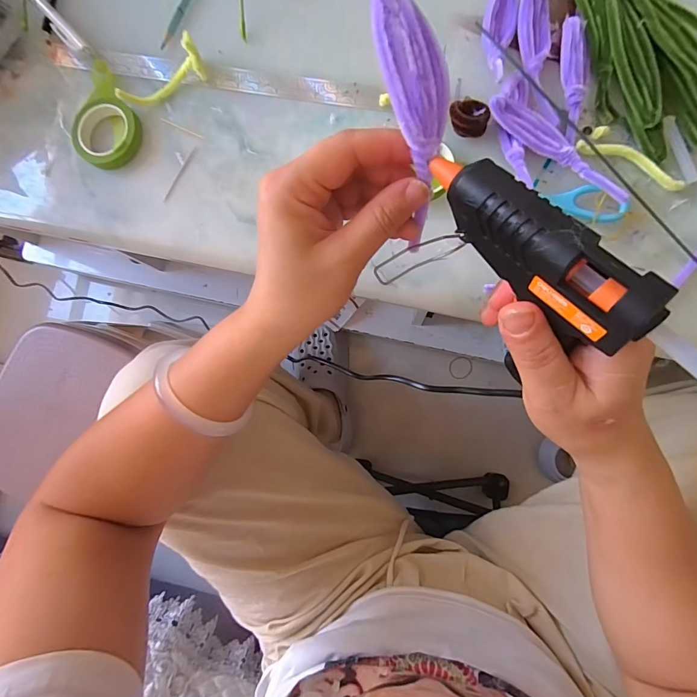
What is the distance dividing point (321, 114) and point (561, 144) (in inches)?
8.00

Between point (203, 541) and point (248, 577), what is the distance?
61mm

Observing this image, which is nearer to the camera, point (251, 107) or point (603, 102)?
point (603, 102)

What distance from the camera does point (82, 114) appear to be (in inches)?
14.05

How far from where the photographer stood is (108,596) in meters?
0.227

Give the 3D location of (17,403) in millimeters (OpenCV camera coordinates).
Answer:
(-456, 75, 524)

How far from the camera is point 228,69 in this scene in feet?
1.181

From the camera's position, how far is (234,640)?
21.76 inches

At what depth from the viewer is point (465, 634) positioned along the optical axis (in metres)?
0.338

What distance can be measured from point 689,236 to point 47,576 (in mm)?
491

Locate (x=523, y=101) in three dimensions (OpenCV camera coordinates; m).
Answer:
(0.145, -0.204, 0.314)

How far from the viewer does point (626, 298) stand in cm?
13.2

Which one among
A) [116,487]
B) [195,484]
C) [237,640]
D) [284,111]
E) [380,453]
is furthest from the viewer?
[380,453]

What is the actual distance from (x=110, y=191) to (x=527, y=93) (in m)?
0.381

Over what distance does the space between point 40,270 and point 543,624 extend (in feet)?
3.832

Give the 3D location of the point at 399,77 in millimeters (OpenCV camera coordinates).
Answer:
(22, -120, 168)

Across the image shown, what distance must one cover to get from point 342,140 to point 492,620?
421mm

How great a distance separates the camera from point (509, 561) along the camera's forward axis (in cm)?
42.2

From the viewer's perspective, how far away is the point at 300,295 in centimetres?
19.6

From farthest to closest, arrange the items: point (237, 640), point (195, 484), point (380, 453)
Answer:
point (380, 453), point (237, 640), point (195, 484)

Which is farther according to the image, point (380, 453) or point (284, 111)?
point (380, 453)

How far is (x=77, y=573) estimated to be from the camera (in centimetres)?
22.5
